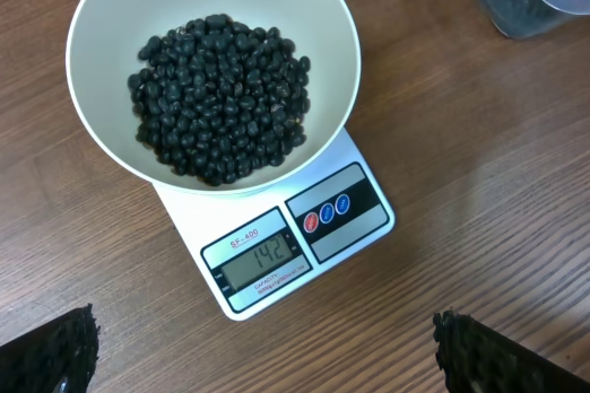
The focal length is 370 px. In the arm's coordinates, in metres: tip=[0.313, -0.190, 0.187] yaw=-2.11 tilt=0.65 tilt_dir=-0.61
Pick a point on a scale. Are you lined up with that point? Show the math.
Scale: pixel (268, 238)
Where the gripper would land, going straight down: (261, 291)
Gap right in the image: about 0.005 m
Gap up in the image: about 0.039 m
Image right, in the arm's axes = (cos(yaw), sin(yaw)) = (cos(-2.11), sin(-2.11)) = (-0.513, -0.858)
Image up, in the arm's axes = (-sin(yaw), cos(yaw)) = (0.858, -0.513)
Move = gap right * image right + gap up * image up = 0.005 * (-0.513, -0.858) + 0.039 * (0.858, -0.513) = (0.031, -0.024) m
New position = tip + move = (0.313, -0.190) + (0.031, -0.024) = (0.344, -0.214) m
Distance to move = sqrt(0.031^2 + (-0.024)^2) = 0.039 m
Lined up (within 0.02 m)? 0.039 >= 0.02, so no
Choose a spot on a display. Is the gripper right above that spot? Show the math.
Display: pixel (253, 263)
Where the gripper would land, going straight down: (261, 291)
Gap right in the image: about -0.006 m
Gap up in the image: about 0.020 m
Image right, in the arm's axes = (cos(yaw), sin(yaw)) = (cos(-2.11), sin(-2.11)) = (-0.513, -0.858)
Image up, in the arm's axes = (-sin(yaw), cos(yaw)) = (0.858, -0.513)
Move = gap right * image right + gap up * image up = -0.006 * (-0.513, -0.858) + 0.020 * (0.858, -0.513) = (0.020, -0.005) m
New position = tip + move = (0.313, -0.190) + (0.020, -0.005) = (0.333, -0.195) m
Distance to move = sqrt(0.020^2 + (-0.005)^2) = 0.021 m
Lined up (within 0.02 m)? 0.021 >= 0.02, so no
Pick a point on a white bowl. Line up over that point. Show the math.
White bowl: pixel (118, 20)
Where the gripper would land, going straight down: (261, 291)
Gap right in the image: about -0.097 m
Gap up in the image: about 0.173 m
Image right, in the arm's axes = (cos(yaw), sin(yaw)) = (cos(-2.11), sin(-2.11)) = (-0.513, -0.858)
Image up, in the arm's axes = (-sin(yaw), cos(yaw)) = (0.858, -0.513)
Move = gap right * image right + gap up * image up = -0.097 * (-0.513, -0.858) + 0.173 * (0.858, -0.513) = (0.198, -0.006) m
New position = tip + move = (0.313, -0.190) + (0.198, -0.006) = (0.511, -0.196) m
Distance to move = sqrt(0.198^2 + (-0.006)^2) = 0.198 m
Lined up before the move (within 0.02 m)? 0.198 >= 0.02, so no
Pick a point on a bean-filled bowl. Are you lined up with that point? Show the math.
Bean-filled bowl: pixel (215, 79)
Where the gripper would land, going straight down: (261, 291)
Gap right in the image: about -0.035 m
Gap up in the image: about 0.147 m
Image right, in the arm's axes = (cos(yaw), sin(yaw)) = (cos(-2.11), sin(-2.11)) = (-0.513, -0.858)
Image up, in the arm's axes = (-sin(yaw), cos(yaw)) = (0.858, -0.513)
Move = gap right * image right + gap up * image up = -0.035 * (-0.513, -0.858) + 0.147 * (0.858, -0.513) = (0.144, -0.045) m
New position = tip + move = (0.313, -0.190) + (0.144, -0.045) = (0.457, -0.235) m
Distance to move = sqrt(0.144^2 + (-0.045)^2) = 0.151 m
Lined up (within 0.02 m)? 0.151 >= 0.02, so no
